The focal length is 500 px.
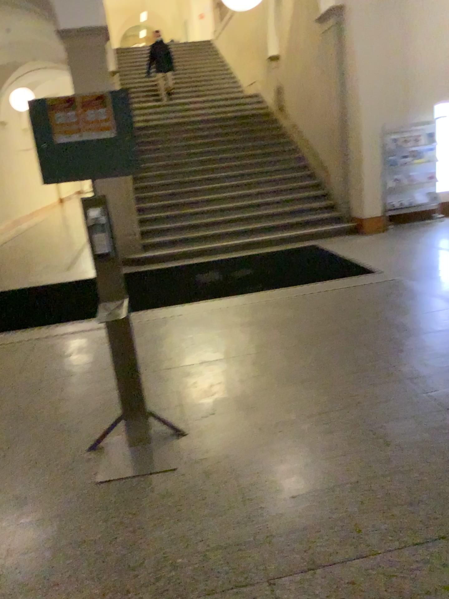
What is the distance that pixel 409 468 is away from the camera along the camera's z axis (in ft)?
7.29

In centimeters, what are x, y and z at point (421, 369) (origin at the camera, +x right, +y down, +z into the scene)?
(124, 48, 312)

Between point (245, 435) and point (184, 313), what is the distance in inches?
85.8

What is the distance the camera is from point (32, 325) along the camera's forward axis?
15.9ft

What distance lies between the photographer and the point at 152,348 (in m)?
3.94

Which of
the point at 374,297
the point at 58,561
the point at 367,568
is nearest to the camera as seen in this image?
the point at 367,568

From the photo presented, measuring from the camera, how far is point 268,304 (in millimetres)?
4734

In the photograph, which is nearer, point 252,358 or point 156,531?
point 156,531

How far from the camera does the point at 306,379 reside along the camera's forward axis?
3176 mm

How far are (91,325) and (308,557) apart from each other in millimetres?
3335

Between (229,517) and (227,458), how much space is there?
41cm

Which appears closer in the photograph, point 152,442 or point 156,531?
point 156,531

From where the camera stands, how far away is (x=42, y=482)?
8.02 feet

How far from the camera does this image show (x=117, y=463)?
2.50 metres

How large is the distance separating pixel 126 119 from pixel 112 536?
6.28ft

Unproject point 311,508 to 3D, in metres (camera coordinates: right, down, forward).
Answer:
(0.36, 0.89, 2.06)

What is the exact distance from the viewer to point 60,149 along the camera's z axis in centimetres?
245

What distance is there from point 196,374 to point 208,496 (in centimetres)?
127

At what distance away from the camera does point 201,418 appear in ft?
9.34

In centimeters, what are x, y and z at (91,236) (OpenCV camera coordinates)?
(-63, -27, 235)

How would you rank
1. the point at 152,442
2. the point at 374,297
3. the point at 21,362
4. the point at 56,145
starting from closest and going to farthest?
the point at 56,145, the point at 152,442, the point at 21,362, the point at 374,297

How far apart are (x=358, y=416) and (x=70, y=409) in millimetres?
1757

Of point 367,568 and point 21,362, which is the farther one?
point 21,362
